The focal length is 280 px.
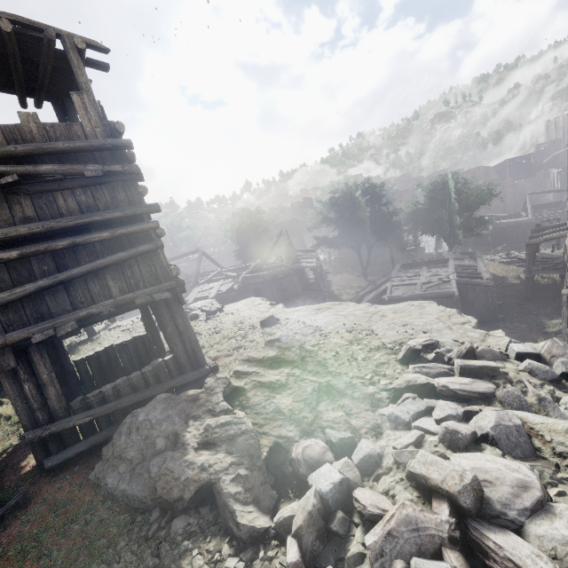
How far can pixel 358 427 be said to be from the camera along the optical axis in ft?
15.0

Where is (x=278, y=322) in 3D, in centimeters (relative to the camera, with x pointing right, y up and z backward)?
(-23, -157, -1152)

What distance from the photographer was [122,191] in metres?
6.51

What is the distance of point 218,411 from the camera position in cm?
515

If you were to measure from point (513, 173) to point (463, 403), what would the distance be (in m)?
85.4

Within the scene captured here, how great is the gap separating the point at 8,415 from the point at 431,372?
12.1 meters

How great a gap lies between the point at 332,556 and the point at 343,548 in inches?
6.7

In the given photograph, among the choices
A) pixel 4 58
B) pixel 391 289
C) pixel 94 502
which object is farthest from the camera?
pixel 391 289

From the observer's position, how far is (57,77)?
279 inches

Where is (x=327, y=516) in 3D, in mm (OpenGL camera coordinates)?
(543, -2881, -3512)

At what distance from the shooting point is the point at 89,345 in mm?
13930

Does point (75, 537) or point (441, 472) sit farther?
point (75, 537)

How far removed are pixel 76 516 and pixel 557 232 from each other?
95.1ft

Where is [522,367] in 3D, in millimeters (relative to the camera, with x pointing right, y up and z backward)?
(4408, -1552, -5254)

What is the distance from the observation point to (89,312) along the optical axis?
602 centimetres

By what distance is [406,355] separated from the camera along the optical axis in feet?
21.4

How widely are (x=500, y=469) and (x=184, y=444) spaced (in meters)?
4.49

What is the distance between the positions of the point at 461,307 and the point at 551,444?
2015cm

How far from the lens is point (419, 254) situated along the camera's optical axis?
41125 mm

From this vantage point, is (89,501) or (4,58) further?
(4,58)

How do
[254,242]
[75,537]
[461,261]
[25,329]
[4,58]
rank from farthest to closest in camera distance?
1. [254,242]
2. [461,261]
3. [4,58]
4. [25,329]
5. [75,537]

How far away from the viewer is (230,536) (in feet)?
12.3

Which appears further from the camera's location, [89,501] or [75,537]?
[89,501]
